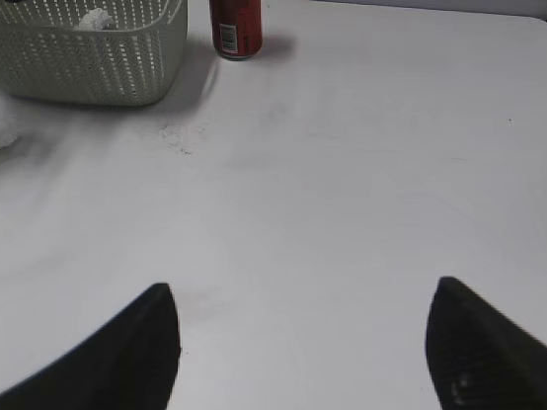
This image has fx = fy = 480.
(1) How much must you move, and which ways, to put your fingers on the basket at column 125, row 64, in cm?
Solution: left: 15.3, up: 1.9, forward: 35.4
